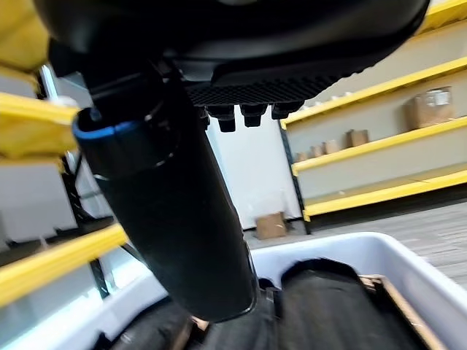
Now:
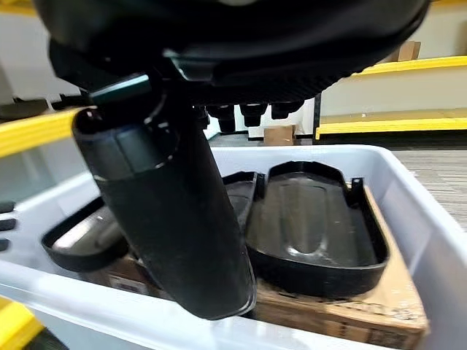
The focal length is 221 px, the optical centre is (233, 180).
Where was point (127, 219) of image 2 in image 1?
on the gripper
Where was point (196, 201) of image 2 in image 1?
on the gripper
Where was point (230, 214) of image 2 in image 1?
on the gripper
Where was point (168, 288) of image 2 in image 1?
on the gripper
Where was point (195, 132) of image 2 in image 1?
on the gripper
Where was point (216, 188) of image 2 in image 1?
on the gripper
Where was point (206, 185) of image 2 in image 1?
on the gripper
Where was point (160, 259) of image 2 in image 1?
on the gripper
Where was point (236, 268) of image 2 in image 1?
on the gripper
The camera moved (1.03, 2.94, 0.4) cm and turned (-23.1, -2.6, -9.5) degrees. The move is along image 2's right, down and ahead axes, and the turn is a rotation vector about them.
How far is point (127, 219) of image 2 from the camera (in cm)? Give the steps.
In image 1: it moves with the camera, so can't triangulate
Depth by eye: about 6.2 cm
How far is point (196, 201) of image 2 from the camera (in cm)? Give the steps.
In image 1: it moves with the camera, so can't triangulate
Depth by eye: about 6.3 cm
